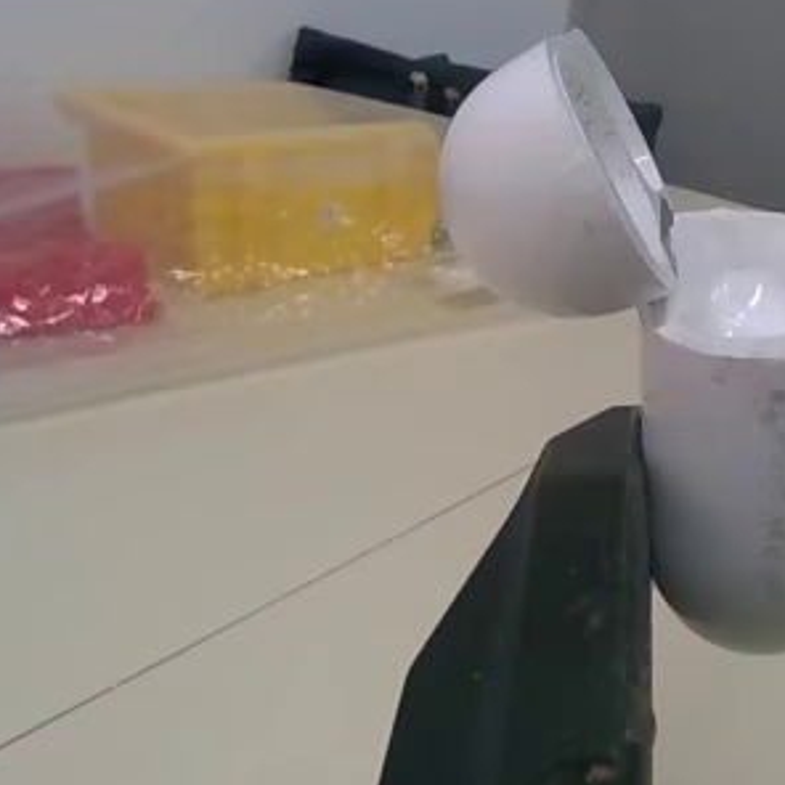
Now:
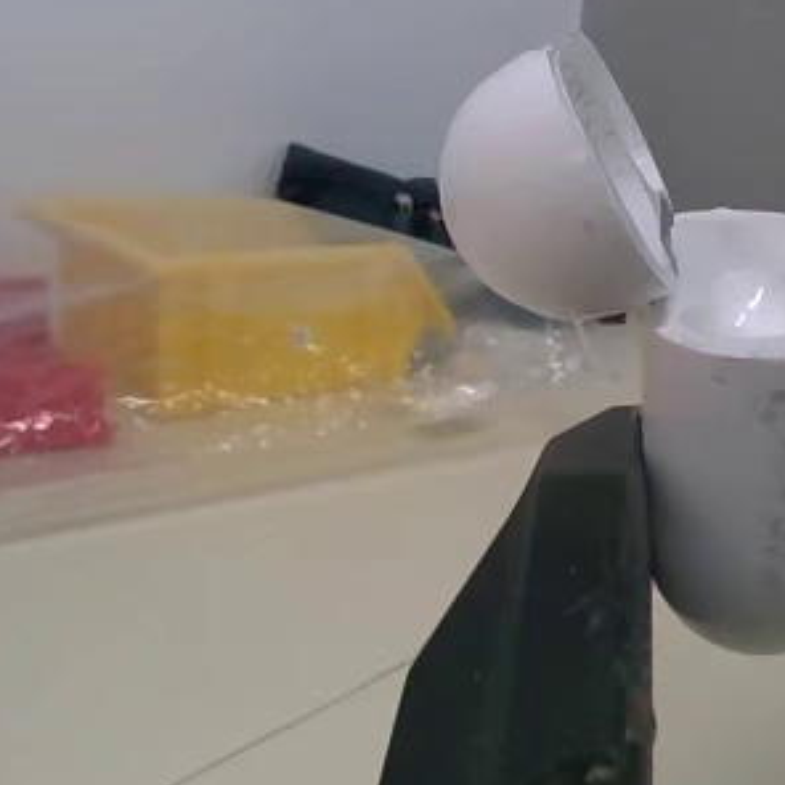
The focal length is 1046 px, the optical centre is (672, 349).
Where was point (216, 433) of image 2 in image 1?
[259, 304]
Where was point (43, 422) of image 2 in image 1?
[100, 296]
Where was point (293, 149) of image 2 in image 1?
[303, 33]
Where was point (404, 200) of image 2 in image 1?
[419, 78]
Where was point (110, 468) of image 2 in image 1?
[164, 337]
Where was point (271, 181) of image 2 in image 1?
[285, 64]
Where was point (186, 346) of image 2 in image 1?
[224, 222]
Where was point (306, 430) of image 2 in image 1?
[344, 300]
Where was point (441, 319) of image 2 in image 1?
hidden
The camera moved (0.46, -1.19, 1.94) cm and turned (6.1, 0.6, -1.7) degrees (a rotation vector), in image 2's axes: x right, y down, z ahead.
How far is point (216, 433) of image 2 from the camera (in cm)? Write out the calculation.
Match in image 1: (259, 304)
Lens distortion: small
With the camera's turn undone = (259, 304) rotated by (-6.1, -0.6, 1.7) degrees = (246, 403)
Disparity in x = 246 - 216 = 30 px
Pixels from centre = 246 - 672 = -426 px
Depth = (focal length · move right - pixels from centre · move ahead) / disparity = (1046 · 0.46 - (-426) · 1.94) / 30 = (481.16 - (-826.44)) / 30 = 1307.6 / 30 = 43.6 cm
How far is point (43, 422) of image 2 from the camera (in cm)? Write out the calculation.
Match in image 1: (100, 296)
Lens distortion: too large to triangulate
Depth ≈ 38.7 cm
